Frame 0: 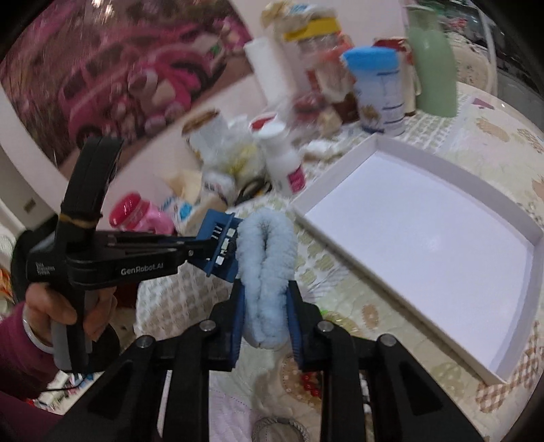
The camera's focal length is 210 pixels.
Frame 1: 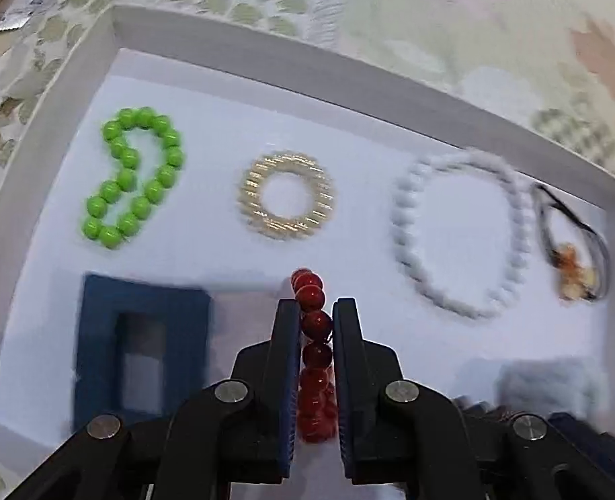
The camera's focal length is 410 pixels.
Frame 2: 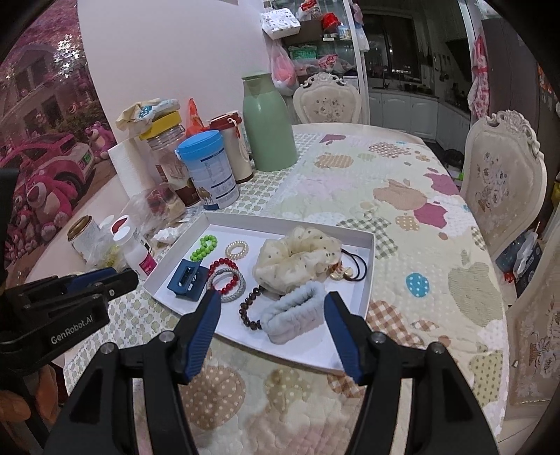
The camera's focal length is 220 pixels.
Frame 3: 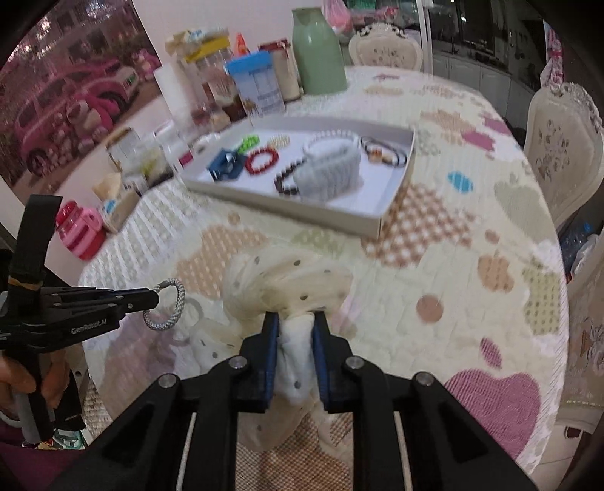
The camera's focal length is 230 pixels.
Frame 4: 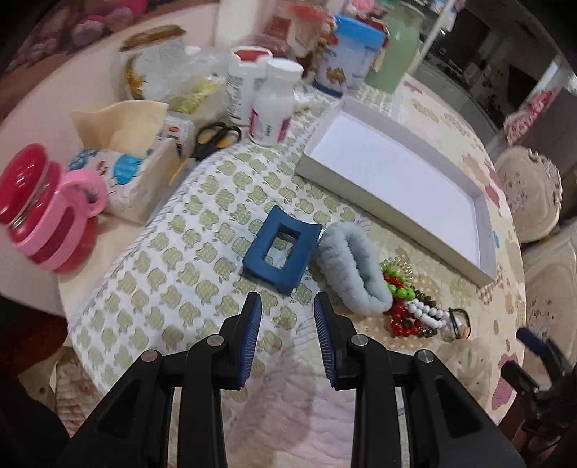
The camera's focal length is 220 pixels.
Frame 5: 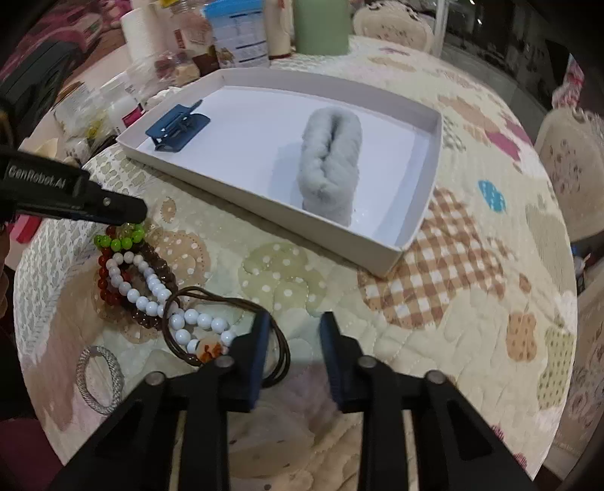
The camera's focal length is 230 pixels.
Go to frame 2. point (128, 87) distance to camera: 39.7 cm.
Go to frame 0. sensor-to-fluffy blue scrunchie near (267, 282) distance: 10.4 cm.
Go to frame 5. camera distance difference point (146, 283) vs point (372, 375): 7.8 cm.
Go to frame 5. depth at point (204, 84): 27.0 cm.
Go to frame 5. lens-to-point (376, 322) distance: 12.4 cm.
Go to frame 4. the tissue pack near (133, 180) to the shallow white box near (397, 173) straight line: 33.6 cm.
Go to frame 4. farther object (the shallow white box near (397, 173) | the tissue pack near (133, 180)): The shallow white box.
